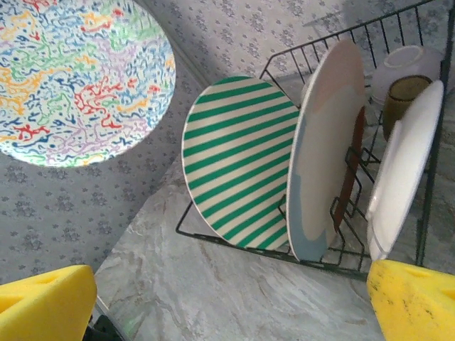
**Position of the amber cup w.r.t. the fingertips, camera axes x right, y up, z backward, in cm.**
(22.7, 13.6, -26.1)

